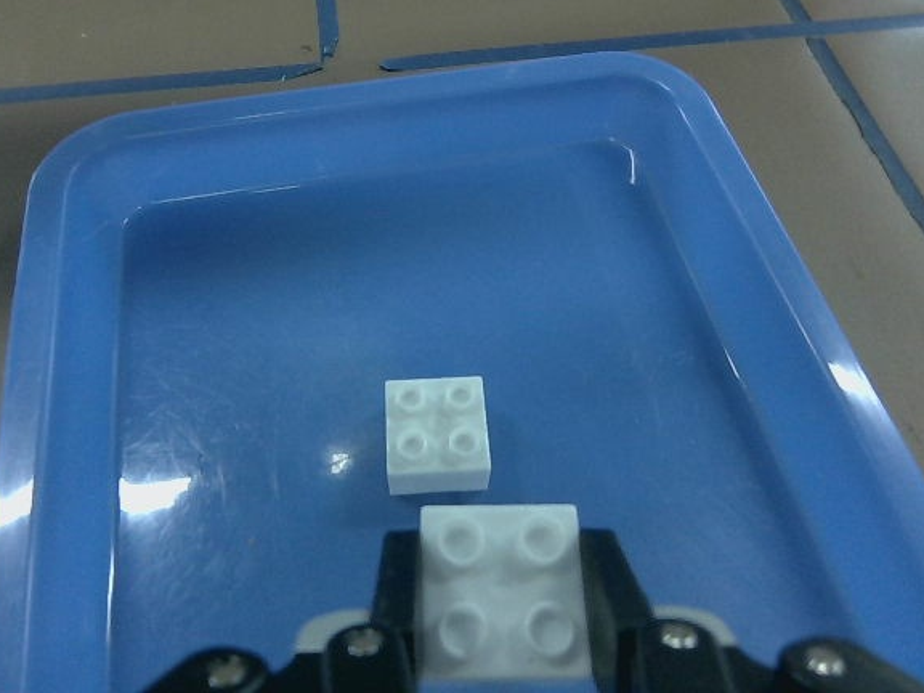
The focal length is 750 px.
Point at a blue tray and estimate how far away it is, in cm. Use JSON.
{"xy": [554, 228], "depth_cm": 29.7}
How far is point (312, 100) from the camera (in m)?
0.291
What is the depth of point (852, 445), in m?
0.224
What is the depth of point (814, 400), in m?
0.237
